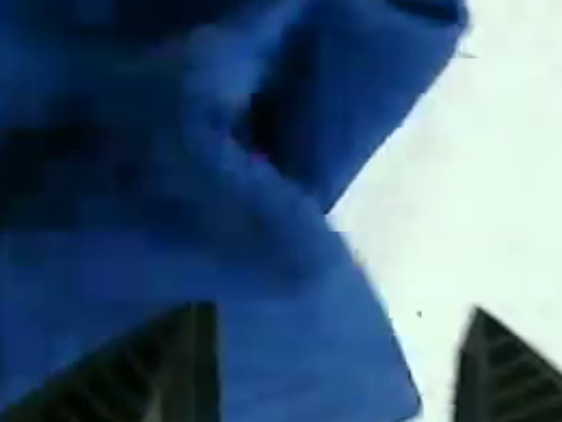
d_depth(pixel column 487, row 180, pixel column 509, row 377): 114 mm
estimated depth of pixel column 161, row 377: 114 mm
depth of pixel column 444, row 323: 228 mm
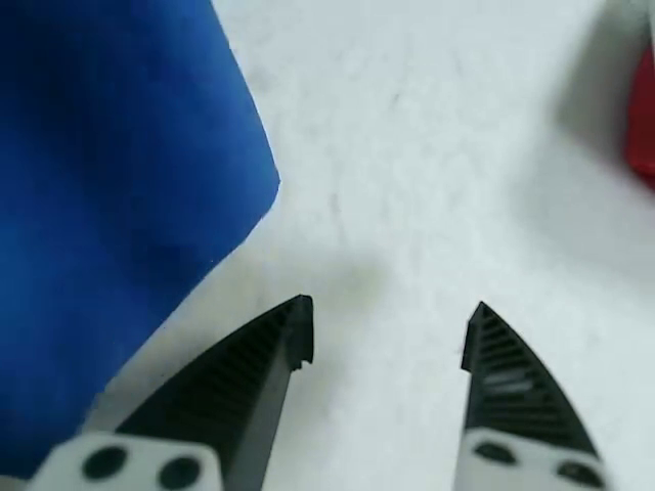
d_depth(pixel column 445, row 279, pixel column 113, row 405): 32 mm
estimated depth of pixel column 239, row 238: 153 mm
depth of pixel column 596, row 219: 187 mm
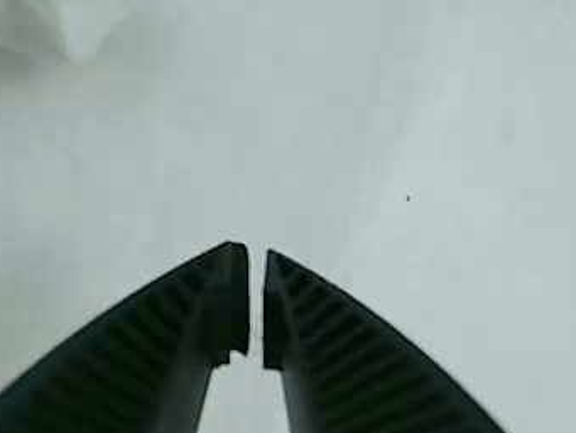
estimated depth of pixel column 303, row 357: 104 mm
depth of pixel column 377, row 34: 174 mm
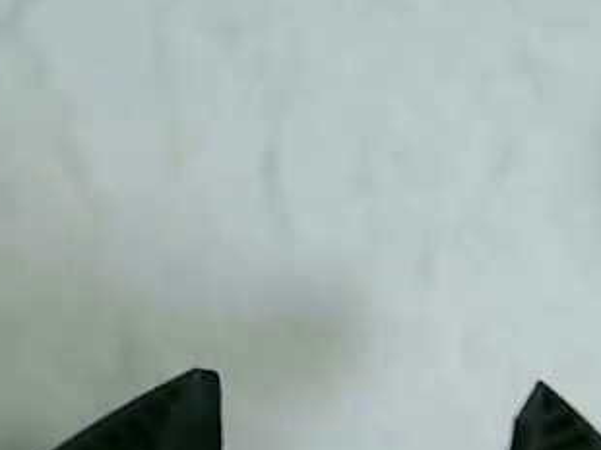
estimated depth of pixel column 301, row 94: 174 mm
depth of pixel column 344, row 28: 180 mm
